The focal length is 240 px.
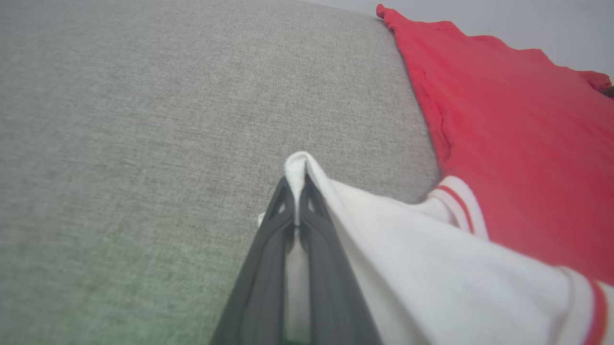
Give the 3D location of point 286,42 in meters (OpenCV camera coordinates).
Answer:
(-0.016, -0.096, 0.184)

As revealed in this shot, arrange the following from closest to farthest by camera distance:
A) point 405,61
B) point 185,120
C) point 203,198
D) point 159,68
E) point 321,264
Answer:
point 321,264
point 203,198
point 185,120
point 159,68
point 405,61

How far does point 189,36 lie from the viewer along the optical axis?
0.17 m

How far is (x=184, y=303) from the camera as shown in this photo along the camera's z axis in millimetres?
77

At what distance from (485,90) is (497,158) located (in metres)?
0.08

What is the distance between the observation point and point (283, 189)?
9.2 centimetres

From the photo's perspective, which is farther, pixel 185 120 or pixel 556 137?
pixel 556 137

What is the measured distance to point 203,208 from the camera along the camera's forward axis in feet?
0.31

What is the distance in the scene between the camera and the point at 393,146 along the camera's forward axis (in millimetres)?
131

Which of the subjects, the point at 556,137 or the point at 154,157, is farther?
the point at 556,137

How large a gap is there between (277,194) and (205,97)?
0.08 m

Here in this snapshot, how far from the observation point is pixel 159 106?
0.401 ft

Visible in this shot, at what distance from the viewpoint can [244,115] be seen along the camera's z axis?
0.13 metres

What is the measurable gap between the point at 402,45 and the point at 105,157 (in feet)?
0.76

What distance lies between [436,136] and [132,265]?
16.0cm

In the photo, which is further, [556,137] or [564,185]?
[556,137]

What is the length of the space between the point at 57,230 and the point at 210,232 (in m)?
0.06

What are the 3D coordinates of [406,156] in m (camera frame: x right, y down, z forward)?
(0.055, -0.004, 0.128)

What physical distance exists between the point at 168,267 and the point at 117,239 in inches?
0.89

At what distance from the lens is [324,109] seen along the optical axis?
0.463 ft

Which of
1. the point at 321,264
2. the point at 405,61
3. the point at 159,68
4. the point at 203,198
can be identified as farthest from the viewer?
the point at 405,61

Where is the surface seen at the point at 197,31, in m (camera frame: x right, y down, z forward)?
(-0.083, -0.101, 0.176)

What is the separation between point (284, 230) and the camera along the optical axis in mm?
74
